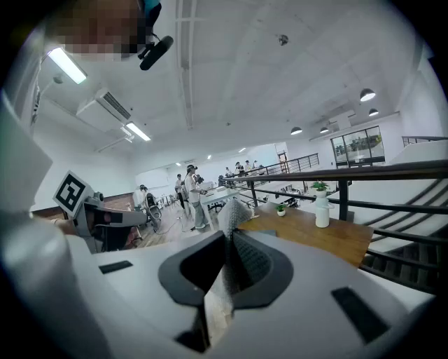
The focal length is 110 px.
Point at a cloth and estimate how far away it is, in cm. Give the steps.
Location: (230, 210)
Opposite edges: (222, 208), (239, 224)
Span in pixels = sqrt((239 - 222)^2 + (224 - 208)^2) = 23 px
Real span: about 2.3 cm
Distance = focal length * real span / span in pixels = 110 * 2.3 / 23 = 11.0 cm
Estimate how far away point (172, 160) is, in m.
3.873
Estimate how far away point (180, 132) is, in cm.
377.5
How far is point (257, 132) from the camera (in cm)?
422.5
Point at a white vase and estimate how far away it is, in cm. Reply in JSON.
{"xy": [321, 210], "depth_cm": 43.7}
